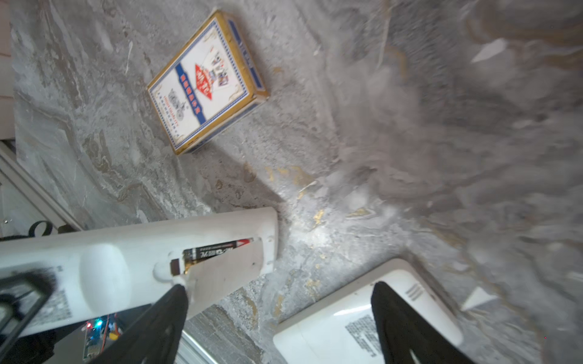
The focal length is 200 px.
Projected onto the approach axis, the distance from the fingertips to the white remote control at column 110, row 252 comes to 2.2 cm.
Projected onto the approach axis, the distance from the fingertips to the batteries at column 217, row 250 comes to 3.9 cm.
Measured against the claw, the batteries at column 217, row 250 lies left.
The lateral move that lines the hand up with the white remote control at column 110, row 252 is 9.1 cm left.
